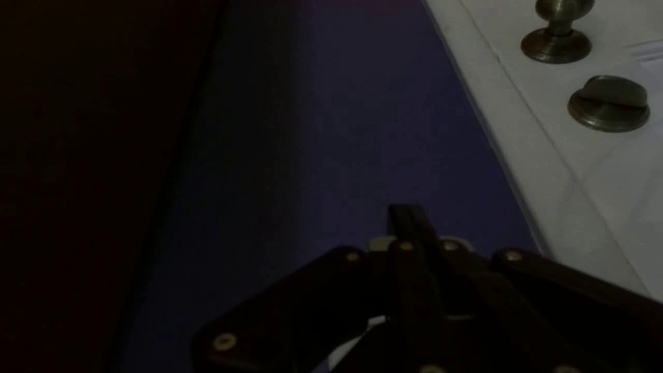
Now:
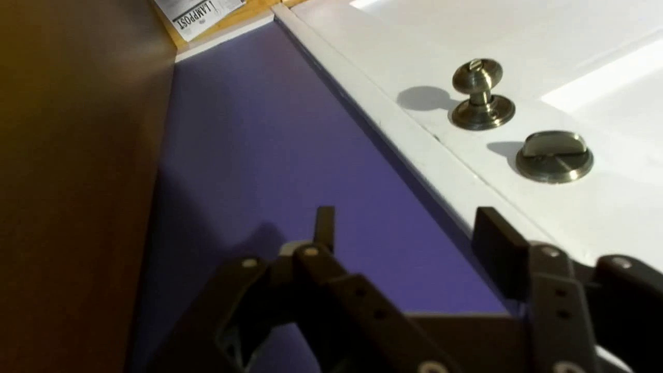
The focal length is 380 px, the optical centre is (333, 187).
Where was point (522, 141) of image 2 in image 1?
[584, 81]
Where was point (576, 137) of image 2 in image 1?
[639, 90]
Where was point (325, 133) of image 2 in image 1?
[388, 29]
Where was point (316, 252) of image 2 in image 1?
on the gripper
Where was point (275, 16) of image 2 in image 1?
out of view
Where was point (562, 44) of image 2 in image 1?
out of view
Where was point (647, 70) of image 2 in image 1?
out of view
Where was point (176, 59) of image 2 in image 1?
out of view
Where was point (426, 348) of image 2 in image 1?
on the gripper
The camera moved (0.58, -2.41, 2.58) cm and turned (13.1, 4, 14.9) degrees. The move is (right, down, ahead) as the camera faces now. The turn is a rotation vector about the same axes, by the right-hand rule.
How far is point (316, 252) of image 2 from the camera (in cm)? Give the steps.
In image 1: it moves with the camera, so can't triangulate
Estimated depth ≈ 12.3 cm
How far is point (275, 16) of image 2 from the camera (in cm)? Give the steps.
In image 1: out of view, so can't triangulate
Estimated depth ≈ 106.0 cm
